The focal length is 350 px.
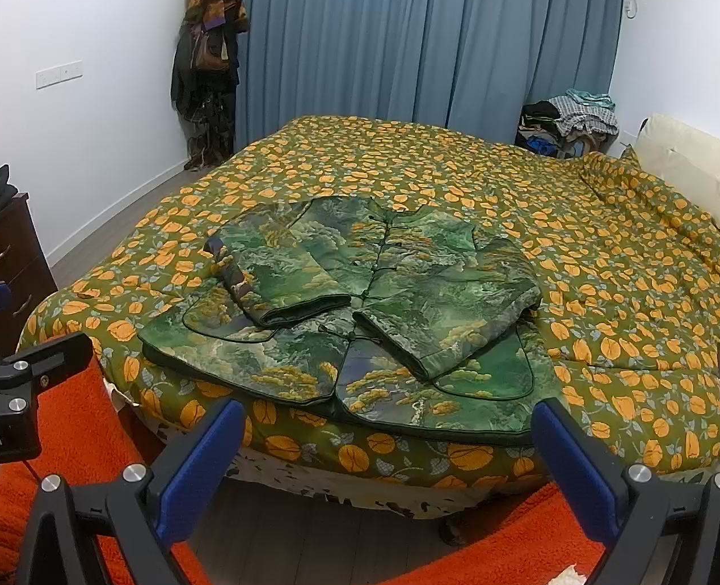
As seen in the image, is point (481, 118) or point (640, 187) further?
point (481, 118)

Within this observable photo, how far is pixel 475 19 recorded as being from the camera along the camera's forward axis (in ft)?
6.232

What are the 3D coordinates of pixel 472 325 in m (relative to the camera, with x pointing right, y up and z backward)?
(0.152, -0.045, -0.455)

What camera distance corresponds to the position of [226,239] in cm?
55.3

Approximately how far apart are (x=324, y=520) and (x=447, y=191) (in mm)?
964

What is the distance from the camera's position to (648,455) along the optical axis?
13.01 inches

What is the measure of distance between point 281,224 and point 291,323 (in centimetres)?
31.7

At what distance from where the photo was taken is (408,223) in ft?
2.519

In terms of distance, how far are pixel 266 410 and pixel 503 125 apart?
105.14 inches

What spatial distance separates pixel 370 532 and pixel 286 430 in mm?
471

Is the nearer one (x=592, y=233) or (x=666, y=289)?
(x=666, y=289)

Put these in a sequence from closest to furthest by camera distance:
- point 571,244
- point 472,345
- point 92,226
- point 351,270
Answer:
point 472,345 < point 351,270 < point 571,244 < point 92,226

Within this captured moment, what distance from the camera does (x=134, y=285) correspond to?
0.549 metres

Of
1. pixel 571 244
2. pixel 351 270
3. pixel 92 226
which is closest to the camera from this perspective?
pixel 351 270

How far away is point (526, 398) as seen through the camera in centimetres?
37.4

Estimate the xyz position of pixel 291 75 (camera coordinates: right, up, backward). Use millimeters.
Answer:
(-581, 1743, -2401)

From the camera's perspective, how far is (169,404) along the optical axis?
36.7 centimetres

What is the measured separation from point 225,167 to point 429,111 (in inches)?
76.84

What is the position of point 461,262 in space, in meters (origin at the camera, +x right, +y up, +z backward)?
(0.179, 0.053, -0.600)

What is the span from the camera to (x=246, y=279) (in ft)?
1.628

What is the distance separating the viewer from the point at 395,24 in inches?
80.71

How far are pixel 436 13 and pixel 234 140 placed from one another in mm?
1985

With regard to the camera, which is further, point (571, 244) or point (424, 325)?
point (571, 244)
